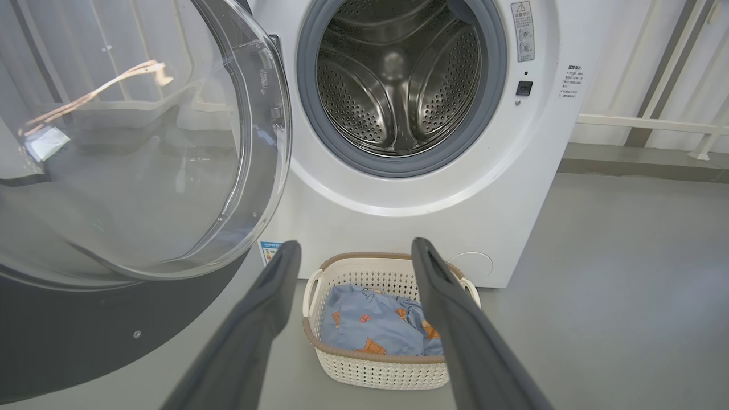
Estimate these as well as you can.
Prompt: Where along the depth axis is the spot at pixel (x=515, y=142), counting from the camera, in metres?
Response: 0.478 metres.

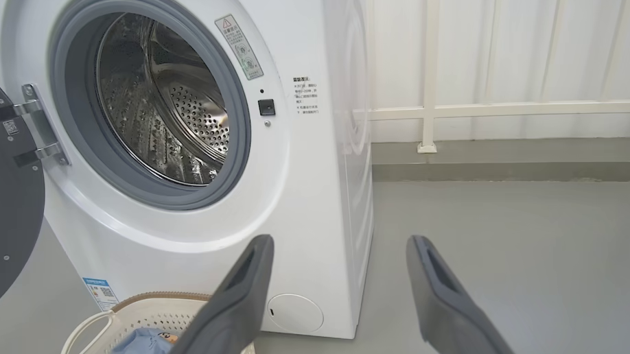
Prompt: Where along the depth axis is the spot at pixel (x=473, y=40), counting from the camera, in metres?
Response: 1.115 metres.

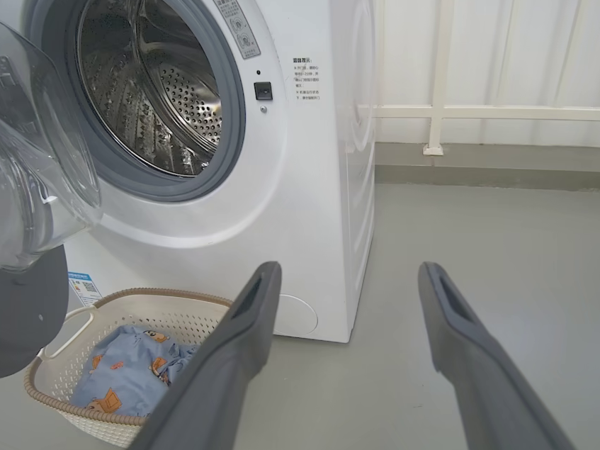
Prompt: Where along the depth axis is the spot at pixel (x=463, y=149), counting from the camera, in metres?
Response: 1.232 metres.

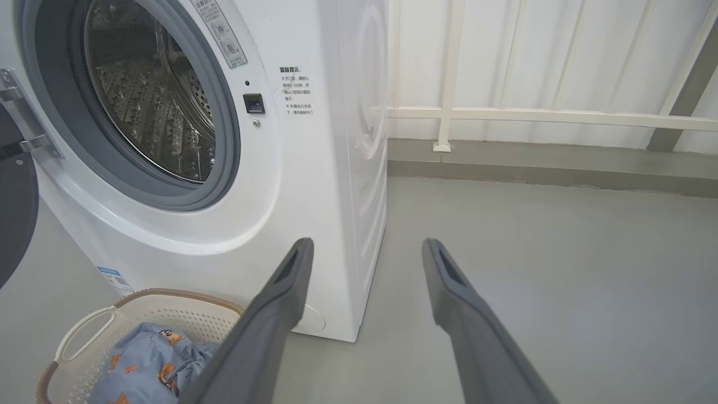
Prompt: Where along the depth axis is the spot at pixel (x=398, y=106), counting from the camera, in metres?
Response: 1.101 metres.

